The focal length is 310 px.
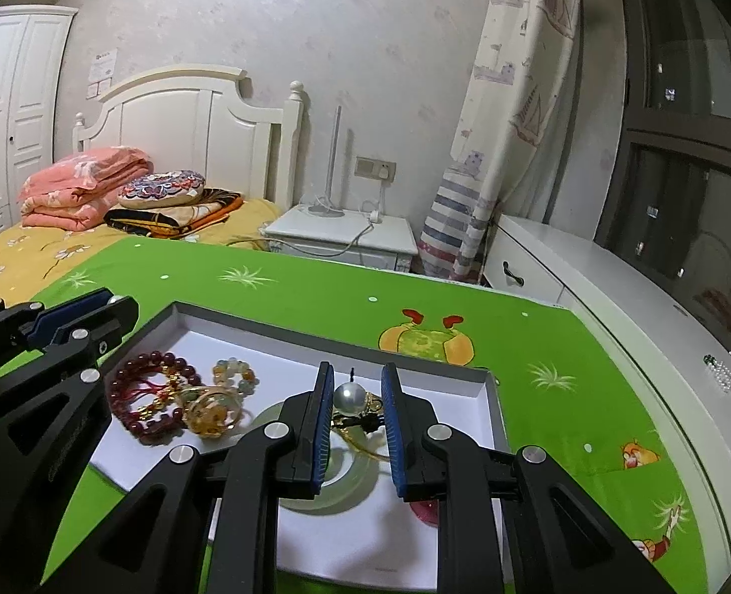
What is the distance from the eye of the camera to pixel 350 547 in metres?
0.130

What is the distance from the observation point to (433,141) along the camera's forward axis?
1.190m

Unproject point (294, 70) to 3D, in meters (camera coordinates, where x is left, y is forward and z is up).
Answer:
(0.299, 1.054, 0.985)

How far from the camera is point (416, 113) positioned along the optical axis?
1.136 metres

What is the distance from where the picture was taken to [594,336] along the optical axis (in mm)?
378

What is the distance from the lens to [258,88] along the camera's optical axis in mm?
1095

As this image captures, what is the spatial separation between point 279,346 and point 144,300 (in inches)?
7.50

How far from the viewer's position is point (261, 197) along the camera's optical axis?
130.1cm

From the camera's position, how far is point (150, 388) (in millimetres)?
190

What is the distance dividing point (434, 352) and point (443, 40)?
134.5cm

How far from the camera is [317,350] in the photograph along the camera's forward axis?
0.248 metres

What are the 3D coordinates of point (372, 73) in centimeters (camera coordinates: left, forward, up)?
(-3.9, 105.6, 94.0)

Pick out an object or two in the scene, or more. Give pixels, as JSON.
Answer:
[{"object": "red bead bracelet", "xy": [122, 373]}, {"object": "pale bead bracelet", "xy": [236, 366]}]

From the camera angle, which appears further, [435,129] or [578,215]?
[435,129]

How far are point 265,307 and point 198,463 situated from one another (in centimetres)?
27.9

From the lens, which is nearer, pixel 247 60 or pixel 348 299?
pixel 348 299

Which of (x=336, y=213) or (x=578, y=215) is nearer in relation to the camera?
(x=578, y=215)

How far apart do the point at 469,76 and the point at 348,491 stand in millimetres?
1446
